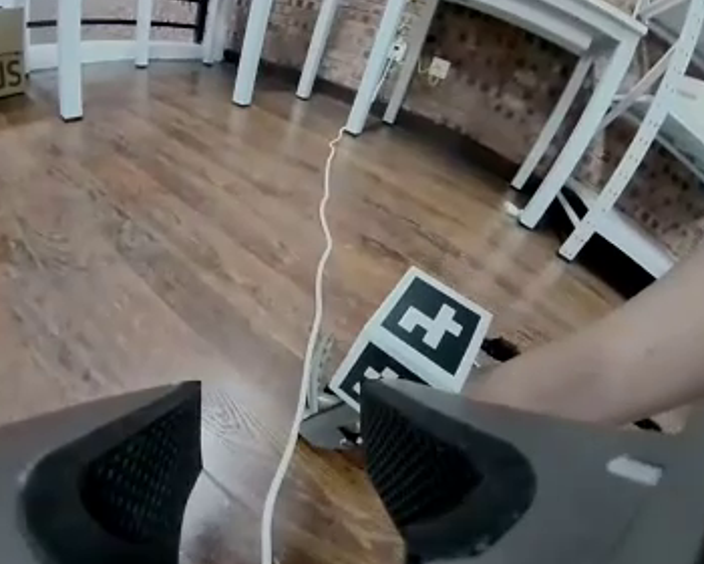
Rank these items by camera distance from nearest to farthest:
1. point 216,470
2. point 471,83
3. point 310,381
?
1. point 216,470
2. point 310,381
3. point 471,83

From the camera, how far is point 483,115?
1.344 metres

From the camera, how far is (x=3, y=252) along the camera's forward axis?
25.1 centimetres

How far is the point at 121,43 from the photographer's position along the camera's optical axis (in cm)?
98.7

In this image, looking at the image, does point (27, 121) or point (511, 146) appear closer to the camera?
point (27, 121)

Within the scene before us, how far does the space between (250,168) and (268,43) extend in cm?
152.7

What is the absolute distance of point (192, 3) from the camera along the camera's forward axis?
123.4 cm

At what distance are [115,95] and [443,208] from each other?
1.137 meters

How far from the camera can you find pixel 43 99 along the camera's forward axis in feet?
1.755

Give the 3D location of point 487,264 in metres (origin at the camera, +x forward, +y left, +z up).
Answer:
(0.714, -0.320, 0.035)

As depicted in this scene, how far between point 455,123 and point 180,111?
1.285 m

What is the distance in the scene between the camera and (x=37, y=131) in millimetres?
433

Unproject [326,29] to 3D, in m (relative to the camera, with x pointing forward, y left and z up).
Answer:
(1.118, 0.065, 1.154)

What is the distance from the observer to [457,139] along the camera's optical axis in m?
1.452

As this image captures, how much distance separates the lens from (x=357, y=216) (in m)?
0.652

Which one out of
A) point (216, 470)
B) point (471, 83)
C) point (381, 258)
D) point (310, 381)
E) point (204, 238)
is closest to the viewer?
point (216, 470)

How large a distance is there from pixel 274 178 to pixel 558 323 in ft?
2.366

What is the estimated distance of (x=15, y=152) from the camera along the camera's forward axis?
36.5cm

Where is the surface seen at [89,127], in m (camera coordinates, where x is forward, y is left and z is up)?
(0.520, 0.650, 0.378)

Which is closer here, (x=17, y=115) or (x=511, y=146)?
(x=17, y=115)

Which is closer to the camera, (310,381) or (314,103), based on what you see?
(310,381)

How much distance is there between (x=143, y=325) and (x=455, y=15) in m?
1.705

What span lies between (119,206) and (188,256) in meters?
0.173
